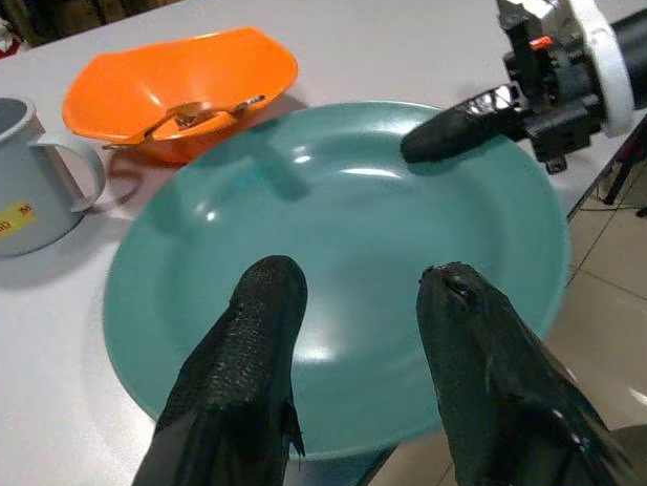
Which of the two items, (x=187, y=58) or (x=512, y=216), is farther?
(x=187, y=58)

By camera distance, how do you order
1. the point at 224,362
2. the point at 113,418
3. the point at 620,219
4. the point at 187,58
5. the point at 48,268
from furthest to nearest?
the point at 620,219
the point at 187,58
the point at 48,268
the point at 113,418
the point at 224,362

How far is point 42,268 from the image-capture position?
26.8 cm

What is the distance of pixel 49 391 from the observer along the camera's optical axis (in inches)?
8.12

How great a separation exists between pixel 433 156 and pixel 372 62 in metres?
0.214

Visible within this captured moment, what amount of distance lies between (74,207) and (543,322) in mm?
280

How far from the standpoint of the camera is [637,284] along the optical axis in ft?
3.178

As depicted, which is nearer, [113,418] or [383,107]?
[113,418]

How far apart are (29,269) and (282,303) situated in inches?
10.26

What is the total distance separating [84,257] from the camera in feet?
0.880

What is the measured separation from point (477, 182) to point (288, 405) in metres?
0.207

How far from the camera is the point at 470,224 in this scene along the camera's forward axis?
236 mm

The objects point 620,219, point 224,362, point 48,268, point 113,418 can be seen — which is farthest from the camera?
point 620,219

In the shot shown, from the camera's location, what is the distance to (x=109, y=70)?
0.361m

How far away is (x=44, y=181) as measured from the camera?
0.857 ft

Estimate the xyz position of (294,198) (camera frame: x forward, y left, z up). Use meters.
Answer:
(0.275, 0.018, 0.028)

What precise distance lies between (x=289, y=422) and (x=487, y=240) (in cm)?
18.0

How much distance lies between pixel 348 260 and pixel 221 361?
0.176 metres

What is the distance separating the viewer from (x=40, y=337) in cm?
22.9

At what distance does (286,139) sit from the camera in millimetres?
289

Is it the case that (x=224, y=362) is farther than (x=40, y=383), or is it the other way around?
(x=40, y=383)

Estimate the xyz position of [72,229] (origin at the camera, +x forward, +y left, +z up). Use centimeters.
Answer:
(29.0, 16.8, 0.9)

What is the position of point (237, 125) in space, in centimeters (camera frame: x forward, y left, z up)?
(31.6, 6.3, 8.6)
